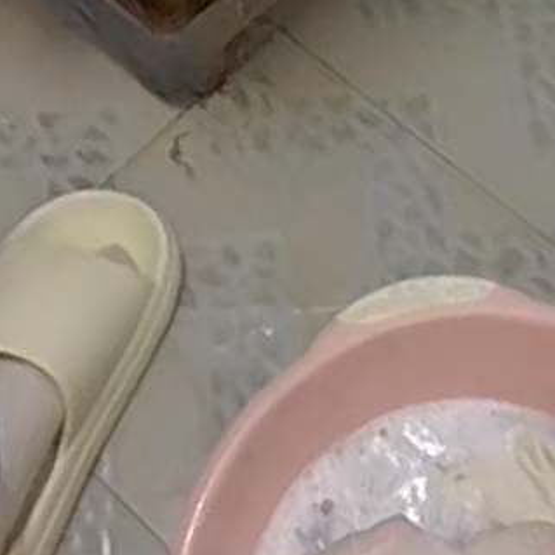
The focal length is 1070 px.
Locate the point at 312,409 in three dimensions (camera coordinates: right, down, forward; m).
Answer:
(0.018, 0.066, 0.543)

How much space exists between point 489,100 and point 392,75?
0.068m

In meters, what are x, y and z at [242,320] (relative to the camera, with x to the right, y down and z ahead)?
(-0.022, 0.027, 0.676)

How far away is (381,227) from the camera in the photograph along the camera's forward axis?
0.688 meters

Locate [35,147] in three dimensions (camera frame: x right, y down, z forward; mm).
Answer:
(-161, -87, 723)

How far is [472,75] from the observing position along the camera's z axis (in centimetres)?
72.5

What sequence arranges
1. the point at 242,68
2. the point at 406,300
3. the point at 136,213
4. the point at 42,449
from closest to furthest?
the point at 406,300 → the point at 42,449 → the point at 136,213 → the point at 242,68

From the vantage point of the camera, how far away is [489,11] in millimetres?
739

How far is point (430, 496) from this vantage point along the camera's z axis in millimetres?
595

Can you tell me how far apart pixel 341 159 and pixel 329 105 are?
4.1cm

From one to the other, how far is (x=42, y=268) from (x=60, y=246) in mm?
18

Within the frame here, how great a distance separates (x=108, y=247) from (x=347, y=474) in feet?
0.643

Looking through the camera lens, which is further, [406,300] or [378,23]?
[378,23]

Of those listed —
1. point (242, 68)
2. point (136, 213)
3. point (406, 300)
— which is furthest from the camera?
point (242, 68)

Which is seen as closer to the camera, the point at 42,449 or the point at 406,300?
the point at 406,300

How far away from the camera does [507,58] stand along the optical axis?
2.388 feet

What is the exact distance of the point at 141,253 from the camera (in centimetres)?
65.3

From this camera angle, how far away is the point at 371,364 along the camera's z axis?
1.776ft

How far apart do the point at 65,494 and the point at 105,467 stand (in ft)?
0.102

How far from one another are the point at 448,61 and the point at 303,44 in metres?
0.100

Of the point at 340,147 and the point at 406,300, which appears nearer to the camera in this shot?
the point at 406,300

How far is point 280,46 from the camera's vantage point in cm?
73.6

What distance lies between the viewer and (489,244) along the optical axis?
2.247ft
